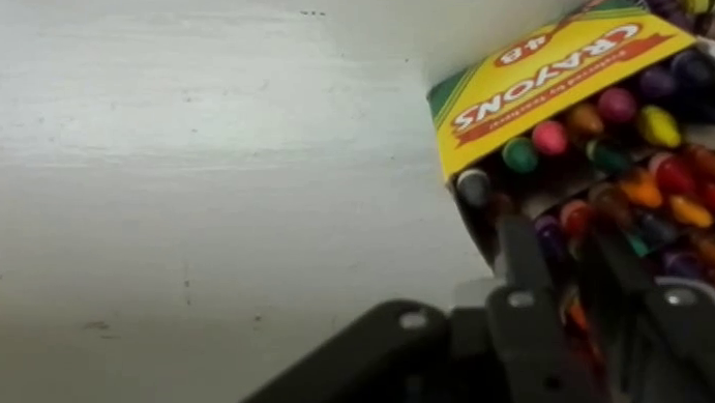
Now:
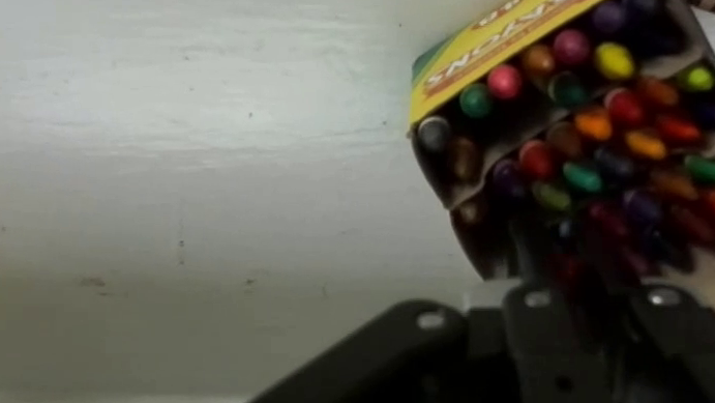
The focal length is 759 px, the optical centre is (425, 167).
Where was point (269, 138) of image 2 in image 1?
[275, 176]
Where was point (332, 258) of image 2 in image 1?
[341, 292]
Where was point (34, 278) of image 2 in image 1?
[35, 324]
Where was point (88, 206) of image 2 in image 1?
[89, 250]
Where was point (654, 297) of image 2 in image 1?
on the gripper
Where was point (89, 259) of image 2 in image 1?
[91, 303]
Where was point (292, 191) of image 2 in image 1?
[299, 227]
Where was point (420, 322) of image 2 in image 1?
on the gripper
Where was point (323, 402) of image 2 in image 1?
on the gripper
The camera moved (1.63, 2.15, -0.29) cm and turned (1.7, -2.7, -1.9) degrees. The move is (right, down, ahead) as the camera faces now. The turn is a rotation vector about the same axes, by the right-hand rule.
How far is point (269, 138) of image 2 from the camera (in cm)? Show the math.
Match in image 1: (275, 176)
Lens distortion: small
With the camera's turn undone = (275, 176) rotated by (-1.7, 2.7, 1.9) degrees = (311, 194)
Shift in y = 194 - 138 = 56 px
Pixels from centre = 194 - 167 = 27 px
Depth = (focal length × move down - pixels from centre × move ahead) / shift = (759 × 2.15 - 27 × (-0.29)) / 56 = (1631.85 - (-7.83)) / 56 = 1639.68 / 56 = 29.3 cm
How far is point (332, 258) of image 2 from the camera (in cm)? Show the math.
Match in image 1: (341, 292)
Lens distortion: small
With the camera's turn undone = (341, 292) rotated by (-1.7, 2.7, 1.9) degrees = (372, 312)
Shift in y = 312 - 258 = 54 px
Pixels from centre = 312 - 167 = 145 px
Depth = (focal length × move down - pixels from centre × move ahead) / shift = (759 × 2.15 - 145 × (-0.29)) / 54 = (1631.85 - (-42.05)) / 54 = 1673.9 / 54 = 31.0 cm
